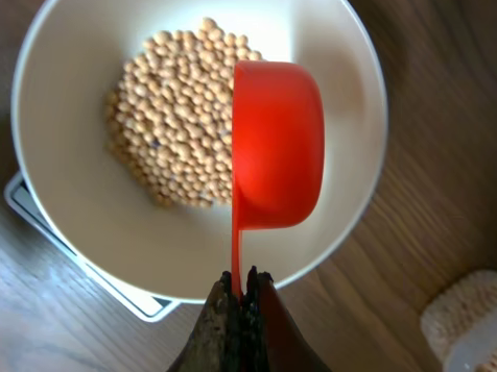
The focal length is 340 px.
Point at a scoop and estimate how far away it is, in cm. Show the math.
Position in the image: (279, 116)
Edges: (232, 179), (322, 179)
Size in pixels = 322 - 232 = 90 px
Physical size ≈ 2.7 cm
Depth = focal length × physical size / size in pixels = 340 × 2.7 / 90 = 10.2 cm
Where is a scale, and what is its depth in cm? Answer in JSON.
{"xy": [150, 308], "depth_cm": 26.5}
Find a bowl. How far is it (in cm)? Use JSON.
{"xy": [158, 246], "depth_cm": 19.6}
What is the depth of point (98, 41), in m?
0.171
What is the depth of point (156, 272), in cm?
17.8
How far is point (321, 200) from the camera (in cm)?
18.9
